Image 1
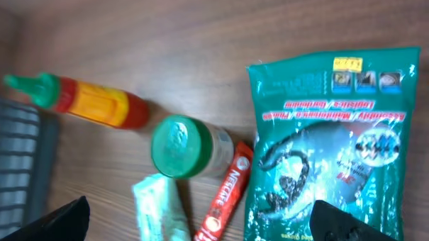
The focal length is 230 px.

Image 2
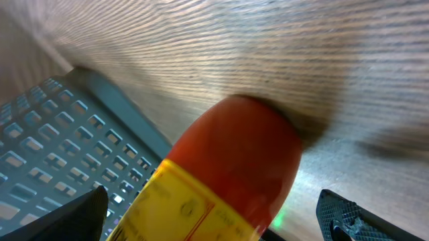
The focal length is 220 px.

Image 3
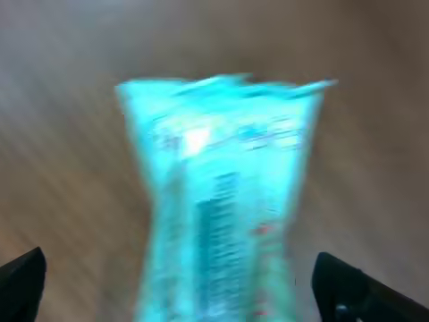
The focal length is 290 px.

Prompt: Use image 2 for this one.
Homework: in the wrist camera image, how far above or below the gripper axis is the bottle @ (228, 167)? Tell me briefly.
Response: Estimate: 0.8 in up.

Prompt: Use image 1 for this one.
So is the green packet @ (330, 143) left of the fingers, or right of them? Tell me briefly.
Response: For the green packet @ (330, 143), it's right.

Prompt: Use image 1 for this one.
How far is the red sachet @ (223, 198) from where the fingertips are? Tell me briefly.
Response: 7.4 in in a straight line.

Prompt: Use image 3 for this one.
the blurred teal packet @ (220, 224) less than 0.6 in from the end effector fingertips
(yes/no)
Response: no

